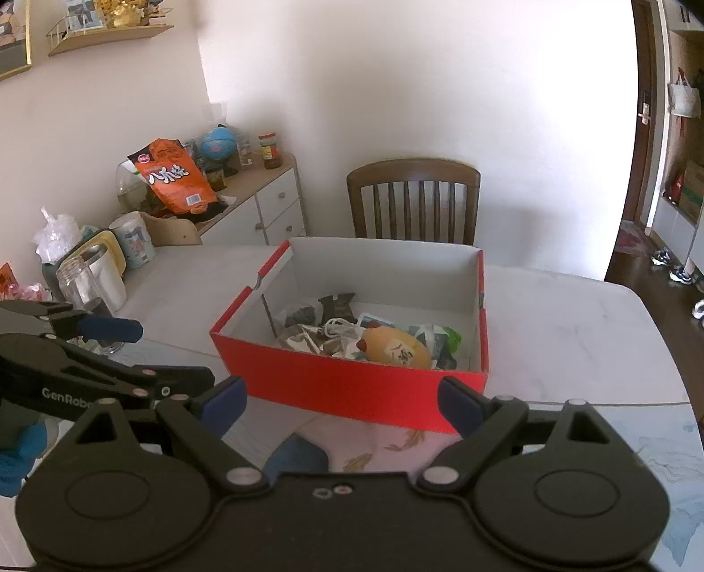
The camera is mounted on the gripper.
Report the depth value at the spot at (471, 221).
The spot at (471, 221) is at a depth of 1112 mm.
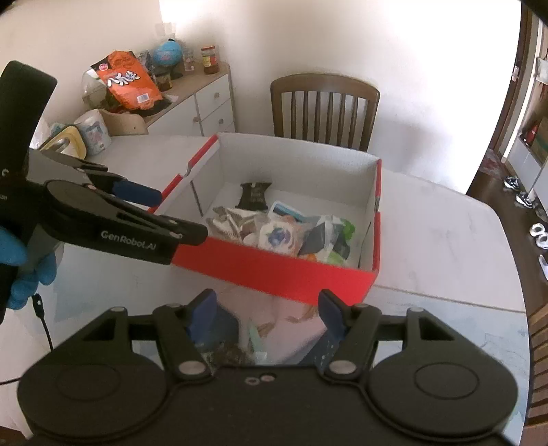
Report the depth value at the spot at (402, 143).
The spot at (402, 143) is at a depth of 1037 mm.
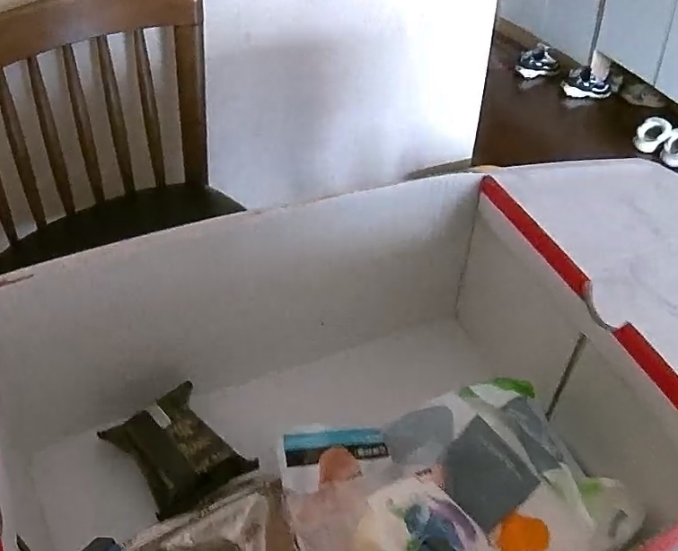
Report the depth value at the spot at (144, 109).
The spot at (144, 109) is at a depth of 1022 mm.
